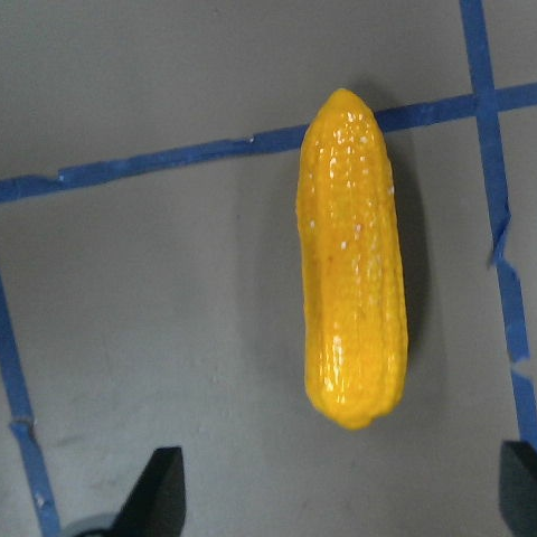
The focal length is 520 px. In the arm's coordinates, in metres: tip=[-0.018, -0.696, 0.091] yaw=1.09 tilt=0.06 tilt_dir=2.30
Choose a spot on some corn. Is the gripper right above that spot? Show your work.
Corn: at (354, 288)
Where the gripper would land: (328, 411)
Error right in the image ≈ 0.010 m
Error up in the image ≈ 0.049 m
Image right, in the arm's axes = (cos(yaw), sin(yaw)) = (cos(1.09), sin(1.09)) = (0.462, 0.887)
Image up, in the arm's axes = (-sin(yaw), cos(yaw)) = (-0.887, 0.462)
Move = error right × image right + error up × image up = 0.010 × (0.462, 0.887) + 0.049 × (-0.887, 0.462) = (-0.039, 0.032) m
Goal = tip + move = (-0.018, -0.696) + (-0.039, 0.032) = (-0.057, -0.664) m
Distance to move = √((-0.039)² + 0.032²) = 0.050 m
Lined up (within 0.02 m)? 0.050 ≥ 0.02, so no
